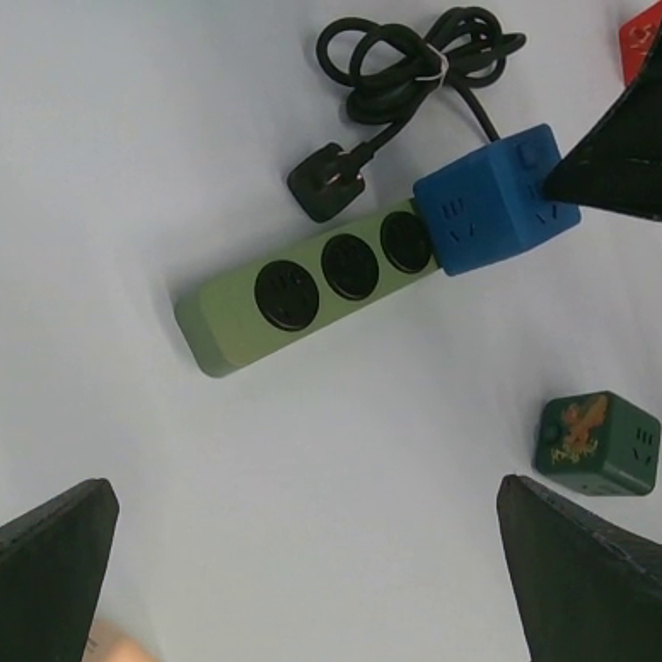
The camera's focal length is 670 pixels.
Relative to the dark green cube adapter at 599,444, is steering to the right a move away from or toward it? Toward.
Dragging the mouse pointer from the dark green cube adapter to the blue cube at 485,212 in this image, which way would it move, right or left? Left.
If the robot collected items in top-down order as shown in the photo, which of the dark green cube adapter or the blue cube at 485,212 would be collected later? The dark green cube adapter.
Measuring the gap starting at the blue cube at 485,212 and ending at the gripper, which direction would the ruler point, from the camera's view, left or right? Left.
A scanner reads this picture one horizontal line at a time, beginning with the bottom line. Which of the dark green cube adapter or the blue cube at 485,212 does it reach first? The dark green cube adapter.
